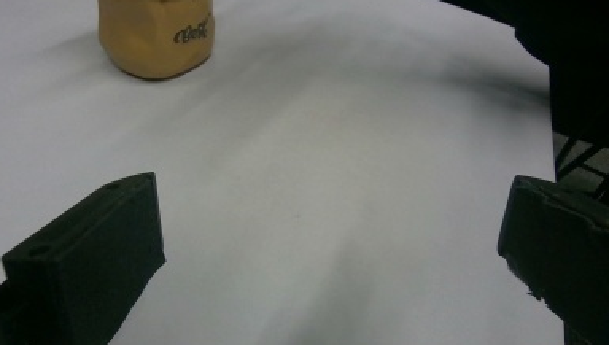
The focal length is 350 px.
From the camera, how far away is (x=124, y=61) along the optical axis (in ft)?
0.79

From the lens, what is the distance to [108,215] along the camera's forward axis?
0.218ft

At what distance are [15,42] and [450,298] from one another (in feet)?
1.13

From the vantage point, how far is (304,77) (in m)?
0.29

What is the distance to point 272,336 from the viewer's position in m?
0.15

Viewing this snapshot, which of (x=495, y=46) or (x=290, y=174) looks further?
(x=495, y=46)

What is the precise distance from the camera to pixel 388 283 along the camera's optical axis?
177 mm

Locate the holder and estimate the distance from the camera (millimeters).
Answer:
[156,26], 225 millimeters

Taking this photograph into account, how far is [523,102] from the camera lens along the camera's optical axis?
1.100 feet

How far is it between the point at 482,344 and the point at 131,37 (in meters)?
0.27

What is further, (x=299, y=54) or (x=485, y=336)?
(x=299, y=54)

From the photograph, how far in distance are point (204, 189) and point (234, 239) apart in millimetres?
37

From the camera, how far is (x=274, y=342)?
5.81 inches

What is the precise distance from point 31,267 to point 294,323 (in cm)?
12.1

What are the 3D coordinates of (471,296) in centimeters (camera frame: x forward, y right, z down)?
(18.1, 8.7, 6.5)

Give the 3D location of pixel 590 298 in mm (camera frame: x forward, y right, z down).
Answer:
(65, 53, 23)

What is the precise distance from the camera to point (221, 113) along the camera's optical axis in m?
0.24

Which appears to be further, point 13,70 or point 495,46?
point 495,46
